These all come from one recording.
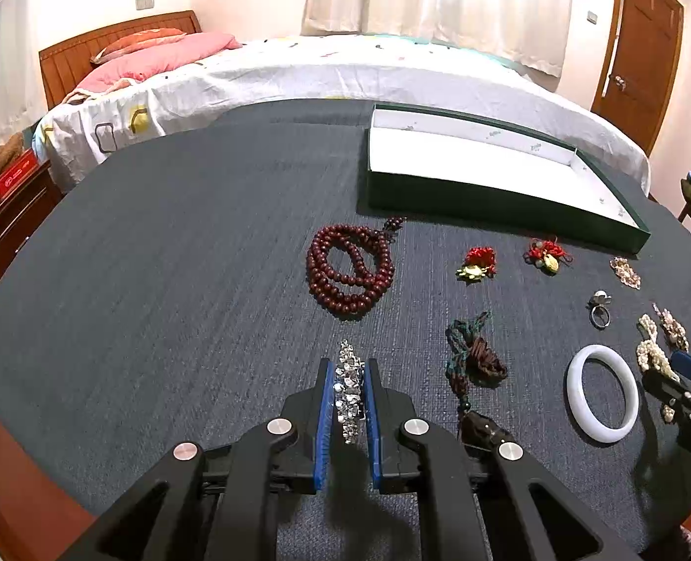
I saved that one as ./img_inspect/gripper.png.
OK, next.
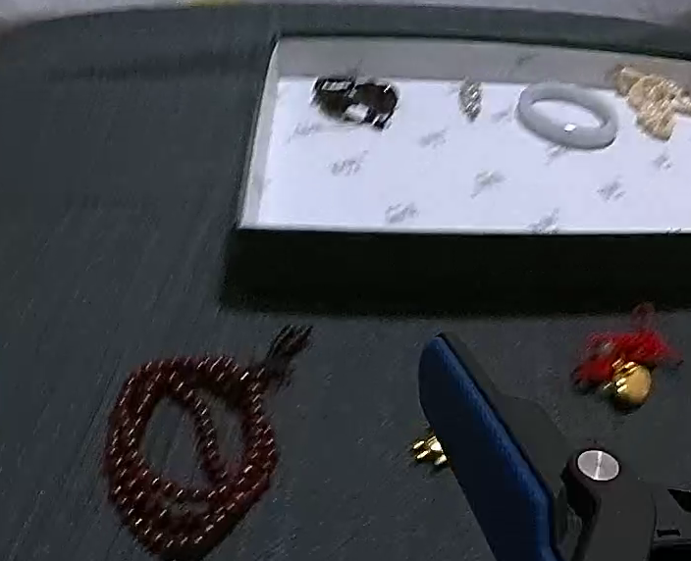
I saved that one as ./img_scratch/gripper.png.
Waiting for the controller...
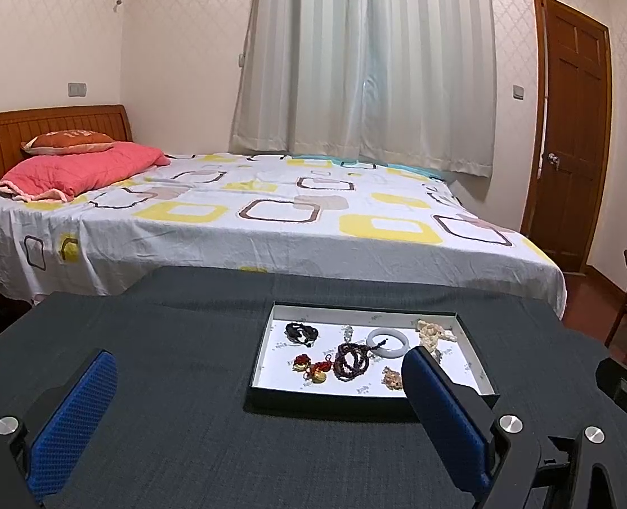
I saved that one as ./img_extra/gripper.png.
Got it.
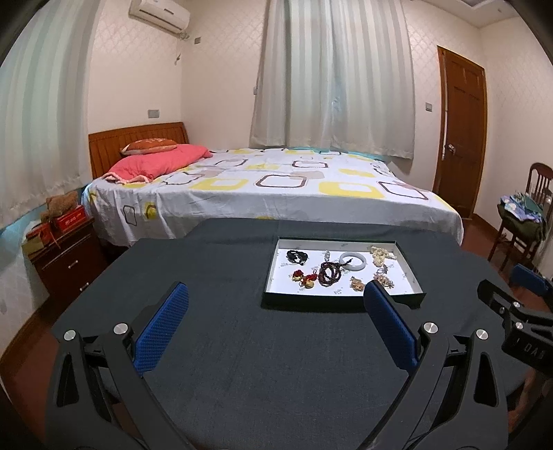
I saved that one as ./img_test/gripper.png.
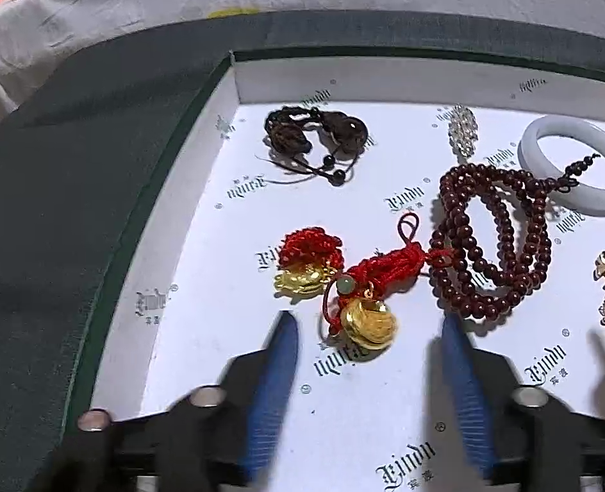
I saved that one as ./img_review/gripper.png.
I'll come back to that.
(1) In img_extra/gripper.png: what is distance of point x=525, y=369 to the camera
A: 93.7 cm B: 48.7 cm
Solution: B
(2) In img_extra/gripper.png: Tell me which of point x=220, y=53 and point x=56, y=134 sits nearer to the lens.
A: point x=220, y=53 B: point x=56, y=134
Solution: B
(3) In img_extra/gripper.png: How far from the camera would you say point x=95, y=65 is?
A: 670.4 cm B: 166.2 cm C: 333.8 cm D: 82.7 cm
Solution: B
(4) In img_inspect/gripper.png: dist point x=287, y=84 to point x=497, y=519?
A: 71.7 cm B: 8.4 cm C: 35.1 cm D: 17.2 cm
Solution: A
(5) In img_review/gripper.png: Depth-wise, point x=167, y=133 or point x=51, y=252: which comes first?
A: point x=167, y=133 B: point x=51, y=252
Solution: B
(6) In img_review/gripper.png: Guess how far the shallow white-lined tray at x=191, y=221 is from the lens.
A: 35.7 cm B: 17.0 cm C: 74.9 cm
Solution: B
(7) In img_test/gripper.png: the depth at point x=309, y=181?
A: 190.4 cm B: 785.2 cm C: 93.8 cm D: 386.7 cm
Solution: C
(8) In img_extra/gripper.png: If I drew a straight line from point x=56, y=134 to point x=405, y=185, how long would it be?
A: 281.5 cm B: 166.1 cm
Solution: B
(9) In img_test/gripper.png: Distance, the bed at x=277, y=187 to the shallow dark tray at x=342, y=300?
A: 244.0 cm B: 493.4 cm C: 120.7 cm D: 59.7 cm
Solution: D
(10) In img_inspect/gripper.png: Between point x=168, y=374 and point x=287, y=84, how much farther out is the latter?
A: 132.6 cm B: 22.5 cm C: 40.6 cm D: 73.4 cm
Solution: C
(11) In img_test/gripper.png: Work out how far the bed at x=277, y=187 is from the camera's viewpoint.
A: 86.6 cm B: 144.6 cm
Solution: A
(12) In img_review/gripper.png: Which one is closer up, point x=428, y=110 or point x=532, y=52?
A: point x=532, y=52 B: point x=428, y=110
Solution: B
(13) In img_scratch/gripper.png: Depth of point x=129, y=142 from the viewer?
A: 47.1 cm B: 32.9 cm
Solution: B
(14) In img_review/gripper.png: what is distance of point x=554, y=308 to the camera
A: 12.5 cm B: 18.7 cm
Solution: A
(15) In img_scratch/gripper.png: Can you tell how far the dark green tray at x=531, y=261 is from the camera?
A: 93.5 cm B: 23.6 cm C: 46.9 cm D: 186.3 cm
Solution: B
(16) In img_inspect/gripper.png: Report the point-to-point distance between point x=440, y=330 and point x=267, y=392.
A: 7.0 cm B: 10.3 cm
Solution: B
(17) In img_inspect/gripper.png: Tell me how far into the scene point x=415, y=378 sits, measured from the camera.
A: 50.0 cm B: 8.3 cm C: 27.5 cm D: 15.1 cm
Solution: D
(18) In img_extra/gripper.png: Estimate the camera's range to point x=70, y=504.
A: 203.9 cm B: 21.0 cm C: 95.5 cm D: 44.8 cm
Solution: B
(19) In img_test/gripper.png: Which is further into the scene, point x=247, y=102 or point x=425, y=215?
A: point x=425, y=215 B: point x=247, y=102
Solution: B
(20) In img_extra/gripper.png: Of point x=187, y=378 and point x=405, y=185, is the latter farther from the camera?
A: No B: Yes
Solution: B
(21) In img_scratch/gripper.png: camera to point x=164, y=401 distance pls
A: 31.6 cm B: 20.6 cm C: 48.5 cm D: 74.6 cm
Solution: B
